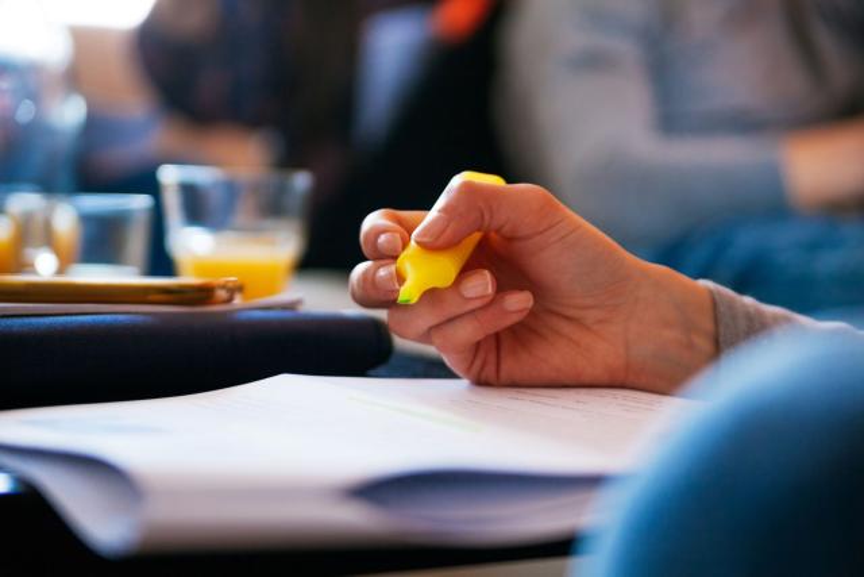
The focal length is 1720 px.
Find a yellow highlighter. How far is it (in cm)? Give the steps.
Location: (436, 261)
Endpoints: (401, 303), (498, 176)
Span in the image = √((498 - 401)² + (303 - 176)²) = 160 px
Physical span ≈ 6.1 cm
Distance from the camera = focal length · physical span / span in the image = 1720 · 6.1 / 160 = 65.6 cm
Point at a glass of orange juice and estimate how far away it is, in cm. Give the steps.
Location: (236, 223)
Endpoints: (162, 203), (305, 242)
Span in the image = √((305 - 162)² + (242 - 203)²) = 148 px
Physical span ≈ 8.5 cm
Distance from the camera = focal length · physical span / span in the image = 1720 · 8.5 / 148 = 98.8 cm
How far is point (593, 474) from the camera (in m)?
0.52
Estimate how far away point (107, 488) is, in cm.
50.3
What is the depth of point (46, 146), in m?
1.08
